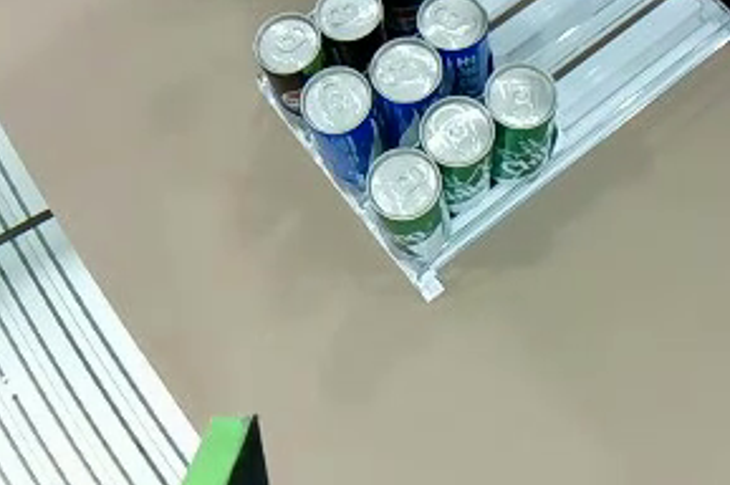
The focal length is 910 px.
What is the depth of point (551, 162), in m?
0.76
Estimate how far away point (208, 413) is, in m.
0.70
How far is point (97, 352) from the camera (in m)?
0.85
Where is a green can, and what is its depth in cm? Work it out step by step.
Position in the image: (402, 183)
Edges: (372, 204), (443, 204)
Span in pixels = 443 - 372 = 71 px
True span ~ 4.8 cm
Distance = focal length * true span / span in pixels = 910 * 4.8 / 71 = 61.5 cm
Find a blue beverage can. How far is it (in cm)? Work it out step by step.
Position in the image: (407, 74)
Edges: (376, 98), (440, 84)
Span in pixels = sqrt((440 - 376)**2 + (98 - 84)**2) = 66 px
True span ~ 4.7 cm
Distance = focal length * true span / span in pixels = 910 * 4.7 / 66 = 64.8 cm
